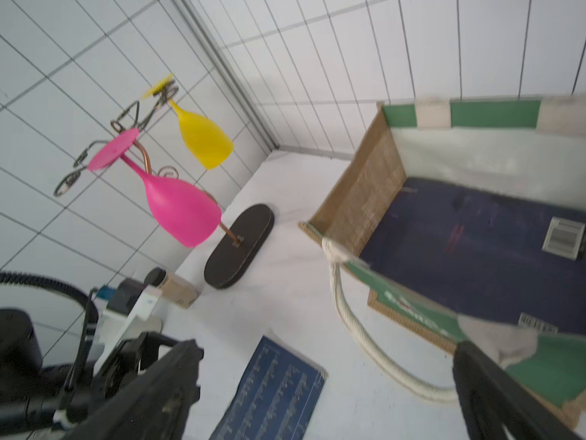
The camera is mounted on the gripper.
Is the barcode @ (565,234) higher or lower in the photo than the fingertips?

In the photo, the barcode @ (565,234) appears higher than the fingertips.

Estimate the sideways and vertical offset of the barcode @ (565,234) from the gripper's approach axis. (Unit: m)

Move 0.237 m right and 0.051 m down.

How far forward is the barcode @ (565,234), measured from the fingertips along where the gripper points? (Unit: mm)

160 mm more.

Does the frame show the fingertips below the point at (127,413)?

No.

